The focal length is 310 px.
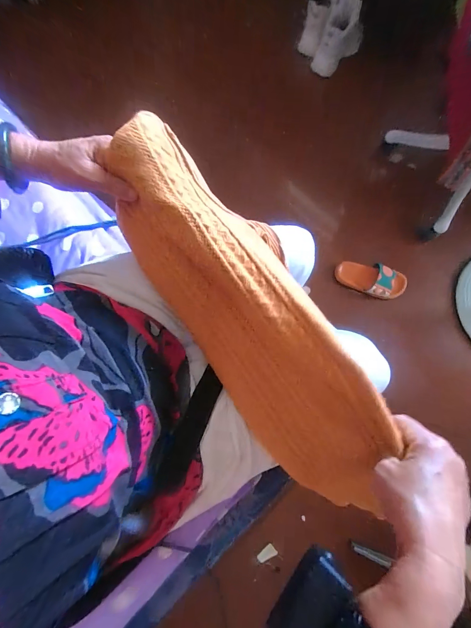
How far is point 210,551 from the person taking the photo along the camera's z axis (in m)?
0.466

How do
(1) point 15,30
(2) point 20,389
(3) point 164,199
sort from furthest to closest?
(1) point 15,30
(3) point 164,199
(2) point 20,389

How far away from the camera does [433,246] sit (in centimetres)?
105.5

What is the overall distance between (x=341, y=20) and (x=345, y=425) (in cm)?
134.7

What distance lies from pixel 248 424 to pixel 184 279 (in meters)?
0.190

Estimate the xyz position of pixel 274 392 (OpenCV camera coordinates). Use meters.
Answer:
(0.047, 0.092, 0.359)

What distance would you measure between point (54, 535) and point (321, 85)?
1473 mm

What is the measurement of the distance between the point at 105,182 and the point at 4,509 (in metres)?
0.304

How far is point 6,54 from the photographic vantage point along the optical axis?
118.1 cm

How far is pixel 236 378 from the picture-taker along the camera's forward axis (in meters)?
0.375

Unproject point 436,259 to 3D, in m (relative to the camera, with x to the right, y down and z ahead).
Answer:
(0.699, -0.186, 1.051)

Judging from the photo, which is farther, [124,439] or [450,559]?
[124,439]

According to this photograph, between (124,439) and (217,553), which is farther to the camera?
(217,553)

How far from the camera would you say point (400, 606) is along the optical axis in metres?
0.197

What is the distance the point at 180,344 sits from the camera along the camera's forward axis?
425 millimetres

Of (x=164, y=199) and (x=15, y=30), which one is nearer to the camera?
(x=164, y=199)

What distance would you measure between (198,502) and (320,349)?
255mm

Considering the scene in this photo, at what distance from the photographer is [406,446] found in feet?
0.872

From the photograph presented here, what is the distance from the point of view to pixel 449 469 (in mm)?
240

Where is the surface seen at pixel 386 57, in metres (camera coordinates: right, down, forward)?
(0.529, -0.887, 1.070)

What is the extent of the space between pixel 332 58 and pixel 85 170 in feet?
3.979

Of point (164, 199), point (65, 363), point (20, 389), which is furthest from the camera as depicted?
point (164, 199)

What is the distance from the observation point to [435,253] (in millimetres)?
1052
